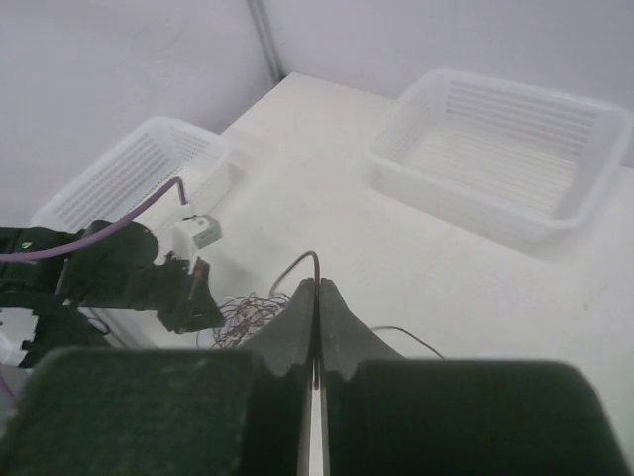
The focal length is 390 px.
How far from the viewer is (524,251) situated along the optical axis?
62.0 centimetres

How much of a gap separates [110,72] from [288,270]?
20.74 inches

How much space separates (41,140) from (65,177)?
8.5cm

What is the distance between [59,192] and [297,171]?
0.468 metres

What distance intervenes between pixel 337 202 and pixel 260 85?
517mm

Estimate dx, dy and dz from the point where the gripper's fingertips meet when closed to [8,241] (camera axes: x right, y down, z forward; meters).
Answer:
(-0.317, -0.011, 0.239)

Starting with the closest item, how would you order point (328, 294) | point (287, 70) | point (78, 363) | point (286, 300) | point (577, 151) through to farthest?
1. point (78, 363)
2. point (328, 294)
3. point (286, 300)
4. point (577, 151)
5. point (287, 70)

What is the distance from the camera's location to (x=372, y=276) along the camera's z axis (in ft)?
2.101

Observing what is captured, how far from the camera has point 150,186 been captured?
872 millimetres

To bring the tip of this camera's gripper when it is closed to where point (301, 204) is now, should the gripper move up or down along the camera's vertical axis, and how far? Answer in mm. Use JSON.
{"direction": "up", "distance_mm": 79}

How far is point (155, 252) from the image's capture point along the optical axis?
42.3 cm

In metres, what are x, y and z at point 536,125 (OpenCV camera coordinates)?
(0.391, -0.200, 0.706)

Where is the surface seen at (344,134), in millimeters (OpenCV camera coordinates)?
(50, -224, 859)

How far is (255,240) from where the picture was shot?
72.5cm

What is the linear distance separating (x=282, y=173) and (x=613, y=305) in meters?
0.612

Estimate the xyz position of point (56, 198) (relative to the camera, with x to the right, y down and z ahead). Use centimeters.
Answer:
(-51.4, -7.1, 74.4)

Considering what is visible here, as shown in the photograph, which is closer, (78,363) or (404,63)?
(78,363)

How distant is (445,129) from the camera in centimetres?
80.2

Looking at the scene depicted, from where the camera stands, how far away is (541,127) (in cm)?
70.3

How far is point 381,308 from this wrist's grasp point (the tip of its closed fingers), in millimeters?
473

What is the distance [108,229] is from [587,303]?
24.78 inches

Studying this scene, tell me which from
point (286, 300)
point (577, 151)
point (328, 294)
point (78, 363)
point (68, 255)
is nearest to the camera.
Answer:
point (78, 363)

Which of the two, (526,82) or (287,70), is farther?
(287,70)

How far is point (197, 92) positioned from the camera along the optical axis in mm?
927

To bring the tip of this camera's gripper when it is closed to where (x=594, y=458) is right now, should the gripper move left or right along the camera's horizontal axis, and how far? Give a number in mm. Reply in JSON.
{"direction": "right", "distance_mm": 22}

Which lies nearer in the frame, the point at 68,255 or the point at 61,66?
the point at 68,255

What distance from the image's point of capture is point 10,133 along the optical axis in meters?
0.671
